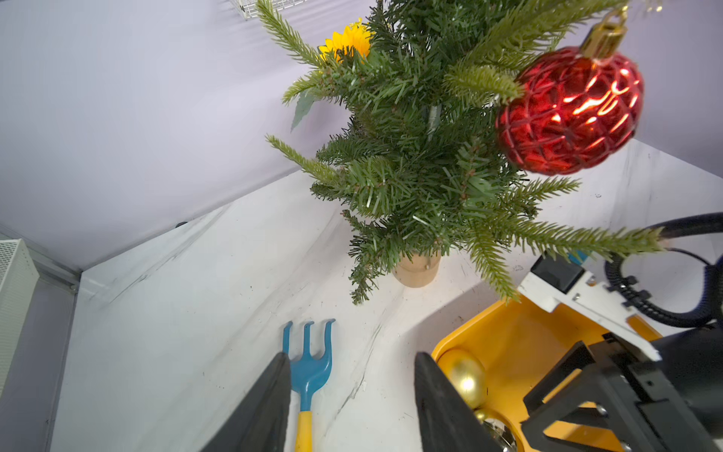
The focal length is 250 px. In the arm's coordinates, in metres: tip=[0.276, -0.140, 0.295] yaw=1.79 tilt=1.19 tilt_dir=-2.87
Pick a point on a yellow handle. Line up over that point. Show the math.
Yellow handle: at (305, 416)
Going straight down, the gripper lands at: (387, 429)
Offset right in the image ≈ -0.096 m
Offset up in the image ≈ 0.011 m
Image right, in the arm's axes = (cos(yaw), sin(yaw)) = (cos(1.79), sin(1.79)) = (-0.217, 0.976)
Image up, in the arm's axes = (-sin(yaw), cos(yaw)) = (-0.976, -0.217)
Move = offset right · image right + offset up · image up = -0.096 · (-0.217, 0.976) + 0.011 · (-0.976, -0.217) = (0.010, -0.096) m
Target = tip + move = (0.276, -0.140) + (0.010, -0.096) = (0.286, -0.236) m
Distance to move = √(0.010² + (-0.096)²) = 0.097 m
Already lined up (within 0.02 m)? 0.097 ≥ 0.02, so no
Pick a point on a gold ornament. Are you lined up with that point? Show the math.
Gold ornament: at (463, 369)
Going straight down, the gripper lands at: (387, 429)
Offset right in the image ≈ 0.092 m
Offset up in the image ≈ 0.046 m
Image right, in the arm's axes = (cos(yaw), sin(yaw)) = (cos(1.79), sin(1.79)) = (-0.217, 0.976)
Image up, in the arm's axes = (-sin(yaw), cos(yaw)) = (-0.976, -0.217)
Move = offset right · image right + offset up · image up = 0.092 · (-0.217, 0.976) + 0.046 · (-0.976, -0.217) = (-0.065, 0.080) m
Target = tip + move = (0.276, -0.140) + (-0.065, 0.080) = (0.211, -0.060) m
Distance to move = √((-0.065)² + 0.080²) = 0.103 m
Lined up (within 0.02 m)? 0.103 ≥ 0.02, so no
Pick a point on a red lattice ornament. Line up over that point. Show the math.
Red lattice ornament: at (573, 118)
Going straight down, the gripper lands at: (387, 429)
Offset right in the image ≈ 0.101 m
Offset up in the image ≈ 0.079 m
Image right, in the arm's axes = (cos(yaw), sin(yaw)) = (cos(1.79), sin(1.79)) = (-0.217, 0.976)
Image up, in the arm's axes = (-sin(yaw), cos(yaw)) = (-0.976, -0.217)
Move = offset right · image right + offset up · image up = 0.101 · (-0.217, 0.976) + 0.079 · (-0.976, -0.217) = (-0.099, 0.081) m
Target = tip + move = (0.276, -0.140) + (-0.099, 0.081) = (0.177, -0.059) m
Distance to move = √((-0.099)² + 0.081²) = 0.128 m
Already lined up (within 0.02 m)? 0.128 ≥ 0.02, so no
